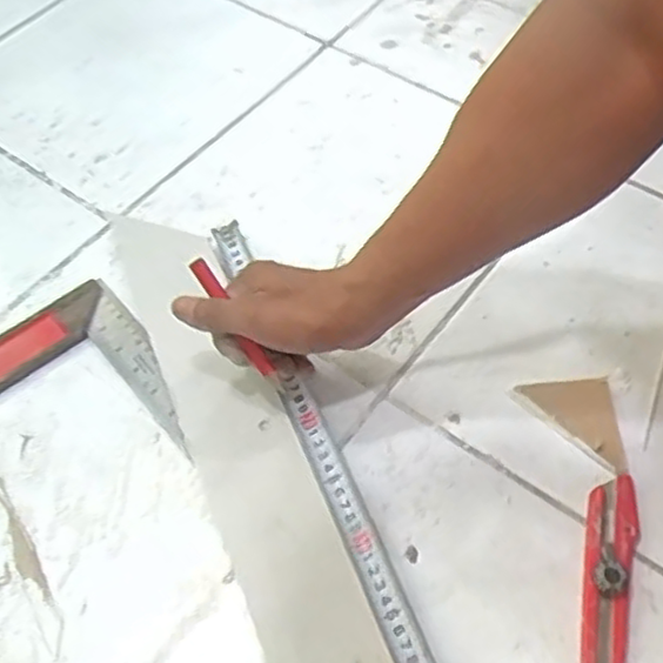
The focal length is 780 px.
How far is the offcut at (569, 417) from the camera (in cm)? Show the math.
Endpoints: (514, 386), (628, 472)
Physical size: about 10.1 cm
Size in pixels = sqrt((628 - 514)^2 + (472 - 386)^2) = 143 px
Depth = focal length * physical size / size in pixels = 780 * 10.1 / 143 = 55.1 cm
